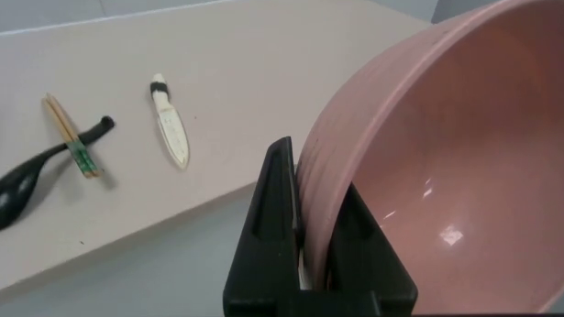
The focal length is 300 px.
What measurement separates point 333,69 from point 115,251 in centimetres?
42.3

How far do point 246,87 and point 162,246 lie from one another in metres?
0.258

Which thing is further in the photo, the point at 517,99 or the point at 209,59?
the point at 209,59

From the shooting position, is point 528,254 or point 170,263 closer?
point 528,254

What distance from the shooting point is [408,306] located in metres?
0.060

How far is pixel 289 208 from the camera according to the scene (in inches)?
3.21

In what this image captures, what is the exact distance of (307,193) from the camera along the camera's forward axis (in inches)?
3.32

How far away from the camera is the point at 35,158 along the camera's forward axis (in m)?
0.281

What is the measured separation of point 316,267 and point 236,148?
0.279 m

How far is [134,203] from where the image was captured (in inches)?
10.97

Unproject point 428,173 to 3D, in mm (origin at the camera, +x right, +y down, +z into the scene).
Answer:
(75, 8, 155)

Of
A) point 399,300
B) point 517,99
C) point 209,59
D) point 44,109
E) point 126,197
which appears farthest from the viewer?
point 209,59

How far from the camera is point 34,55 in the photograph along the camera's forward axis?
51.6cm

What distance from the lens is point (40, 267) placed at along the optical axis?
229mm

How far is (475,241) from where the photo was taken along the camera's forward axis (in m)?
0.151

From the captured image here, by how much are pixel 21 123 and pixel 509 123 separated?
0.487m

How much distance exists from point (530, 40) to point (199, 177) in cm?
27.2

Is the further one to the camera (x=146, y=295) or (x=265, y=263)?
(x=146, y=295)

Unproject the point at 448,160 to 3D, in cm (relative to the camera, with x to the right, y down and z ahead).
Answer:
(8.4, 0.1, 15.3)

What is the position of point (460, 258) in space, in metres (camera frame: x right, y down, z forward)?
(0.090, 0.051, 0.151)

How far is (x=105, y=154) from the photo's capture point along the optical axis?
1.077ft

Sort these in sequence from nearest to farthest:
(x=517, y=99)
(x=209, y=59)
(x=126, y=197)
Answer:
(x=517, y=99), (x=126, y=197), (x=209, y=59)

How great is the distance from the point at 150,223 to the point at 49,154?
0.132 metres
